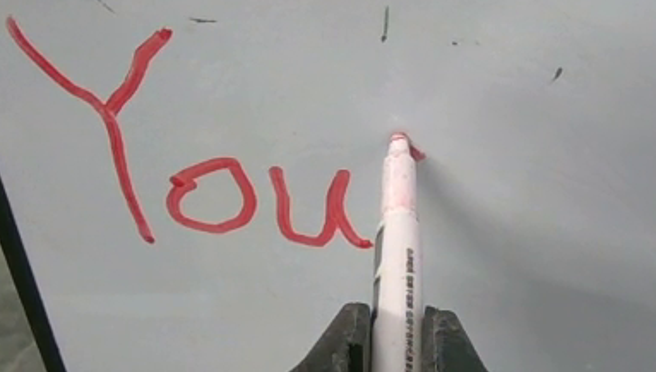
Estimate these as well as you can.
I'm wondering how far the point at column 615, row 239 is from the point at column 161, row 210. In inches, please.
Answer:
The straight-line distance between the point at column 161, row 210 and the point at column 615, row 239 is 4.9 inches.
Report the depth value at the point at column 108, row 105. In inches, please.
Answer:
The image puts the point at column 108, row 105 at a depth of 7.5 inches.
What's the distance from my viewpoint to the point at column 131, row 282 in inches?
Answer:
The camera is separated from the point at column 131, row 282 by 8.8 inches.
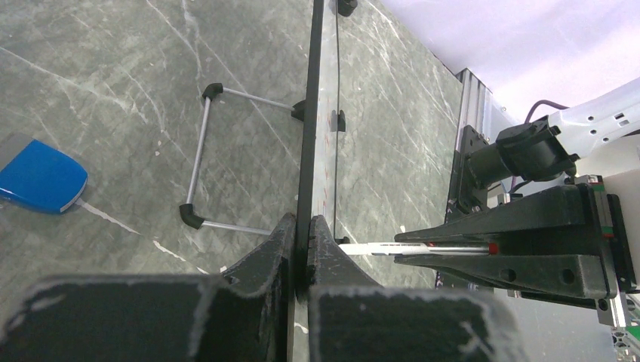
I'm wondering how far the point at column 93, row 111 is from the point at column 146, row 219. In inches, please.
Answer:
The straight-line distance between the point at column 146, row 219 and the point at column 93, row 111 is 4.1 inches.
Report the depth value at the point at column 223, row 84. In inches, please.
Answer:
The image puts the point at column 223, row 84 at a depth of 14.0 inches.
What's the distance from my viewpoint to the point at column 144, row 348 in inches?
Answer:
The camera is separated from the point at column 144, row 348 by 1.2 inches.
